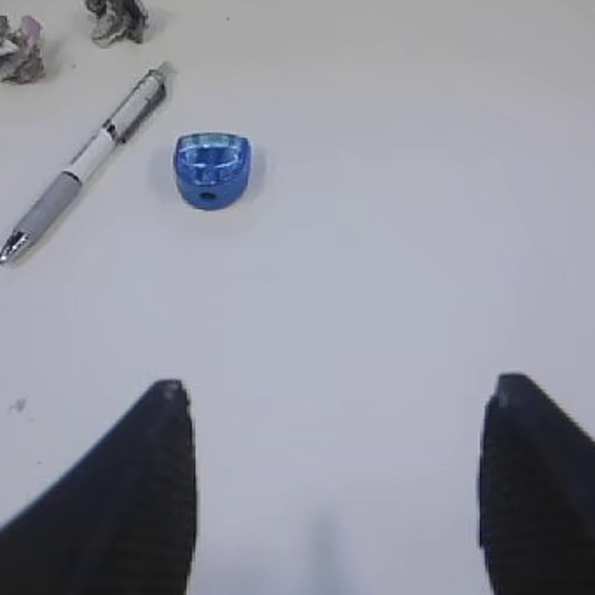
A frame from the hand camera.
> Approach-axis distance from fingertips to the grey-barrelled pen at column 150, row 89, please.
about 0.356 metres
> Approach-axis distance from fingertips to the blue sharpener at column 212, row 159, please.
about 0.303 metres
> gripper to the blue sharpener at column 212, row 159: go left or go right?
left
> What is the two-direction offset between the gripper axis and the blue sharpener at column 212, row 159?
left by 0.055 metres, then down by 0.075 metres
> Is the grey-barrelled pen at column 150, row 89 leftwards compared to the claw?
yes
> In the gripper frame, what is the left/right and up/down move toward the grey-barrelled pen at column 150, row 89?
left by 0.092 metres, then down by 0.054 metres
